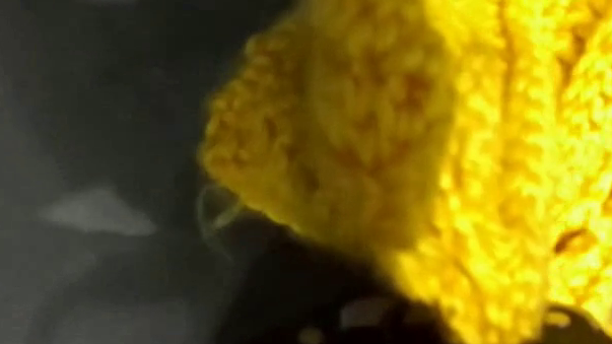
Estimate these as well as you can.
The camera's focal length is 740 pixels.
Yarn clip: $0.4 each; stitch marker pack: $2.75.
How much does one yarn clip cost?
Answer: One yarn clip costs $0.4.
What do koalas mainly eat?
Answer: Koalas mainly eat eucalyptus leaves.
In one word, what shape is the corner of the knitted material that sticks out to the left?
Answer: Rounded
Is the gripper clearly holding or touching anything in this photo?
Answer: It's hard to tell, because no gripper fingers can be clearly made out, though a knitted item is very close to the camera.
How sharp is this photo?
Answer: The photo is blurry, with little fine detail in focus.
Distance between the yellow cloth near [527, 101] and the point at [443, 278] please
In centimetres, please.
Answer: ~4.0 centimetres
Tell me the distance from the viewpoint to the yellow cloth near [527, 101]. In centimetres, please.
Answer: ~14.6 centimetres
